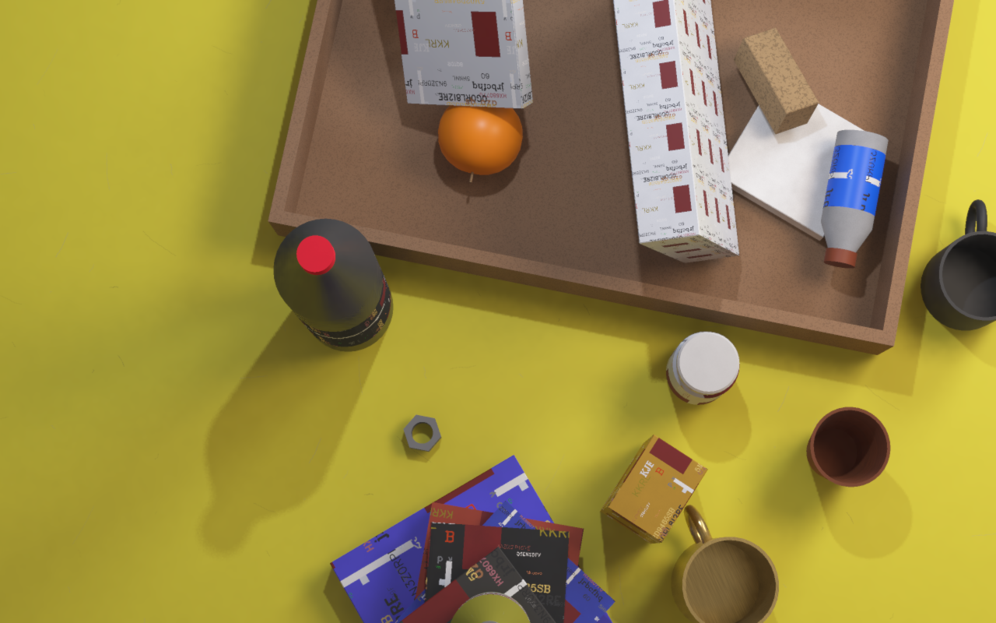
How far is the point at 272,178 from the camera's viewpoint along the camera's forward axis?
177.3 cm

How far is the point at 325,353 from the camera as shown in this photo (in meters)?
1.749

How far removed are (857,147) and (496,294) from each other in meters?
0.375

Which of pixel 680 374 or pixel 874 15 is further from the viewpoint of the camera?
pixel 874 15

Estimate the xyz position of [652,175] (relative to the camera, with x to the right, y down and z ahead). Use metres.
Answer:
(0.135, -0.119, 1.566)

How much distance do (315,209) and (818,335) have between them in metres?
0.505

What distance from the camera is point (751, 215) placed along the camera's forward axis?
176.3 centimetres

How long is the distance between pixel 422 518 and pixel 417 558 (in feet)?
0.125

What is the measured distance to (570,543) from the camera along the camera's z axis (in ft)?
5.447

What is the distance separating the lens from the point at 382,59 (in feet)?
5.861

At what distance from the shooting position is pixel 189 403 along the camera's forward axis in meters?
1.743

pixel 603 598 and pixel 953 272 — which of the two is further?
pixel 953 272

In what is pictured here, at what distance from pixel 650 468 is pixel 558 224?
0.942 feet

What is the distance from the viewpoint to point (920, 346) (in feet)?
5.734

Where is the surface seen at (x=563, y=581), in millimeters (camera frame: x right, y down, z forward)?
(60, 246, 1628)

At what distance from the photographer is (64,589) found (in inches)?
67.69
